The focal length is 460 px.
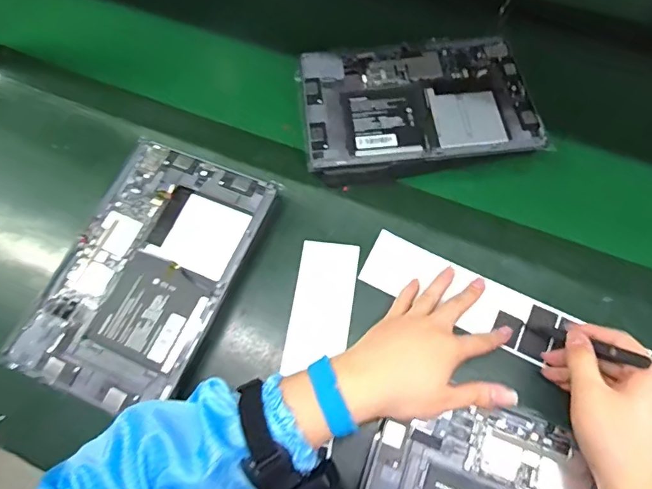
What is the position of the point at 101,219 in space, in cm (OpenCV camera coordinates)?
(-23.3, -2.7, 47.9)

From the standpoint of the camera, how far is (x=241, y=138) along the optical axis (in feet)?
1.838

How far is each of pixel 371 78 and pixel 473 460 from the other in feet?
1.337

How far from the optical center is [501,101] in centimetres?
51.3

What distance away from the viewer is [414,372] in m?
0.367

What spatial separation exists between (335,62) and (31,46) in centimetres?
55.1

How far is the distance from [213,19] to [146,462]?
102.7 cm

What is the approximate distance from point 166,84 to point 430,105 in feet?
2.192

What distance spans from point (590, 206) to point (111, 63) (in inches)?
33.75

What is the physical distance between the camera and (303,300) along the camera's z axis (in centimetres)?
46.1

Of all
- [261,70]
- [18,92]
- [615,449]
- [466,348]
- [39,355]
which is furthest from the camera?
[261,70]

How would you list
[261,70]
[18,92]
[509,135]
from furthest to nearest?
[261,70], [18,92], [509,135]

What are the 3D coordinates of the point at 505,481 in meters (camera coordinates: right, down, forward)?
(0.144, 0.189, 0.378)

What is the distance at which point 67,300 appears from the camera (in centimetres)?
44.9

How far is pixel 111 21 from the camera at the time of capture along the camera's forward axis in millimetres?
847

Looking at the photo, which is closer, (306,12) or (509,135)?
(509,135)

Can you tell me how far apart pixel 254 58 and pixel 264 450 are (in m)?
0.906

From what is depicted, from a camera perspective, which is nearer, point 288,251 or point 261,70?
point 288,251

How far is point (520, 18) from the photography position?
771 mm

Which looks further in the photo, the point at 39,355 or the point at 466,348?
the point at 39,355

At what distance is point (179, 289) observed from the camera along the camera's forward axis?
45.0 cm

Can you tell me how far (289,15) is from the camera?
3.588 ft

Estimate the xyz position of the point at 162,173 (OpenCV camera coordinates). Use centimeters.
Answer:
(-17.7, -7.8, 50.0)
